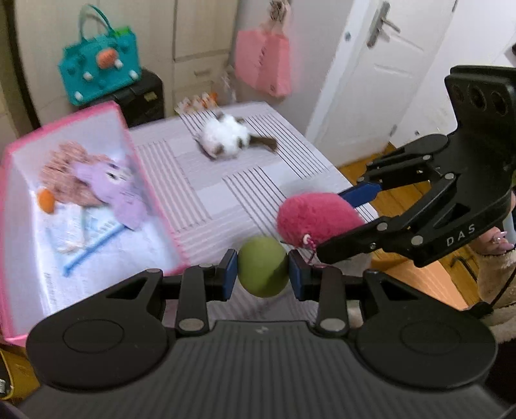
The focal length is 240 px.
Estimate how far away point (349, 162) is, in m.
1.49
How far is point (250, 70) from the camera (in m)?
0.97
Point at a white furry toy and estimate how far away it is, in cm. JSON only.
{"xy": [224, 136], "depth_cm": 36.9}
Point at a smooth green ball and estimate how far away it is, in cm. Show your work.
Pixel: (262, 258)
Edge pixels: (263, 236), (263, 297)
Size in pixels = 297 − 236 = 61 px
Actual size ≈ 3.7 cm
Distance = focal length × actual size / size in pixels = 240 × 3.7 / 61 = 14.6 cm
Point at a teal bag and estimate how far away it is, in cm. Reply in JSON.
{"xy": [97, 66], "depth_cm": 57.5}
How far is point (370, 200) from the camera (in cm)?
18.6
